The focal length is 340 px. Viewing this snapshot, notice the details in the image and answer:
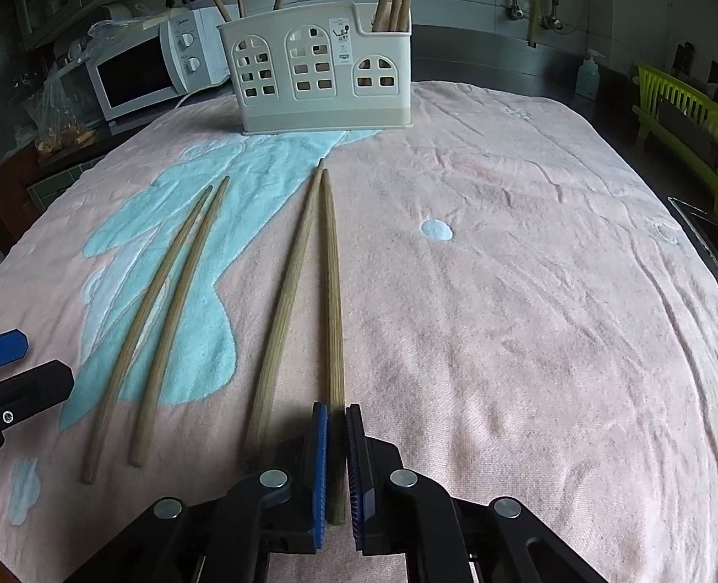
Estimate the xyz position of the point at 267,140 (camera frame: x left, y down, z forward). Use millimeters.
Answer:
(93, -163, 326)

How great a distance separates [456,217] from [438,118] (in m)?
0.210

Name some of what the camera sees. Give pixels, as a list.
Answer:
- soap bottle (589, 73)

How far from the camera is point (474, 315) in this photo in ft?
0.515

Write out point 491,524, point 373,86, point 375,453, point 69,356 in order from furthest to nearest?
point 373,86, point 69,356, point 375,453, point 491,524

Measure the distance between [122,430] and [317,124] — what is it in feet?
1.080

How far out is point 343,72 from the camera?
28.7cm

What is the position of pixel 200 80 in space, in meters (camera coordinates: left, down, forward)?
(0.391, -0.564, 0.686)

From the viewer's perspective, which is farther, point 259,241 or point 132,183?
point 132,183

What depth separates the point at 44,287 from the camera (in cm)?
19.8

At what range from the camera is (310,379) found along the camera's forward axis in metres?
0.139

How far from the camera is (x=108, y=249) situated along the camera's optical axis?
22.2cm

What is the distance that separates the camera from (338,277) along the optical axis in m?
0.177

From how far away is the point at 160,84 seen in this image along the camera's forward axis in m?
0.688

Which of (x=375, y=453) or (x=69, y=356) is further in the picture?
(x=69, y=356)

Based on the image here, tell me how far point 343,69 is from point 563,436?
0.341m

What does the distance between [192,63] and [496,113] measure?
735mm

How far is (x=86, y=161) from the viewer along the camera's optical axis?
0.681m
